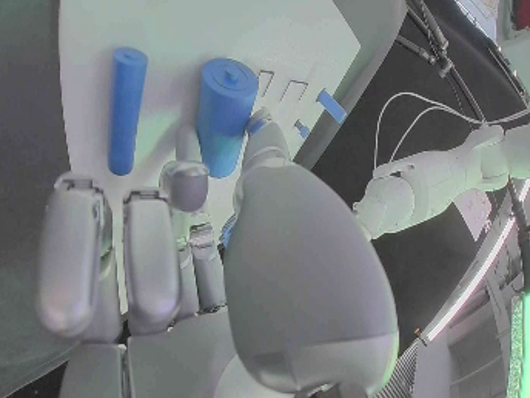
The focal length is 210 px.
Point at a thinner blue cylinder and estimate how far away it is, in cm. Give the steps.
Pixel: (125, 107)
Edges: (121, 175), (131, 49)
Apparent size = sqrt((131 - 121)^2 + (175 - 49)^2) = 126 px
Real size: about 4.9 cm
Distance from the camera = focal length * real size / apparent size = 210 * 4.9 / 126 = 8.2 cm
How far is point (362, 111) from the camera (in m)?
0.664
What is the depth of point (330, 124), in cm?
53.1
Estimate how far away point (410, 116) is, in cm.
57.6
